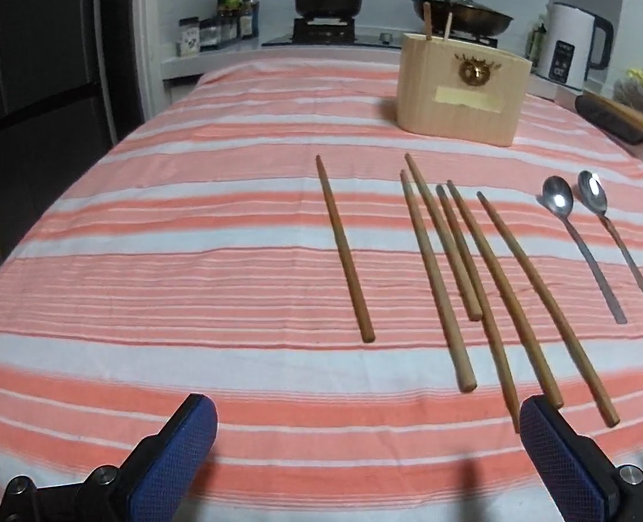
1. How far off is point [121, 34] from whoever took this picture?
65.6 centimetres
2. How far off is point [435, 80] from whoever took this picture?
38.5 centimetres
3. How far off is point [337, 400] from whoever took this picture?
15.3 centimetres
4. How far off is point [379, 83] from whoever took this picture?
64.8 centimetres
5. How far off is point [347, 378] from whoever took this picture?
16.3 centimetres
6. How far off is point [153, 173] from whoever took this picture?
35.0 centimetres
